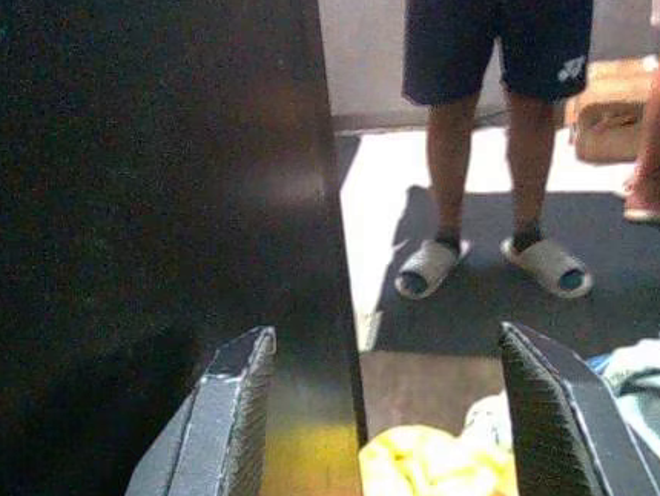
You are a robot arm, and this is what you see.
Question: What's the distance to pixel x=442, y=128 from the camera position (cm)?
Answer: Roughly 118.3 cm

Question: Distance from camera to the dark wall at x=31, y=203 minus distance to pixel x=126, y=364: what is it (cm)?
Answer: Roughly -2.1 cm

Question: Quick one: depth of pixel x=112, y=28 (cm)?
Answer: Roughly 11.0 cm

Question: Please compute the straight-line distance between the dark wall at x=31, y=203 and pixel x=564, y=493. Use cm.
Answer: Roughly 8.3 cm

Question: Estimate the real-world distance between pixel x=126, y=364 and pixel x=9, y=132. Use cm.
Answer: Roughly 4.5 cm

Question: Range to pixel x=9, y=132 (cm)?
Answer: Roughly 8.5 cm

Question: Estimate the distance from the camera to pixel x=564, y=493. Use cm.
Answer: Roughly 8.1 cm

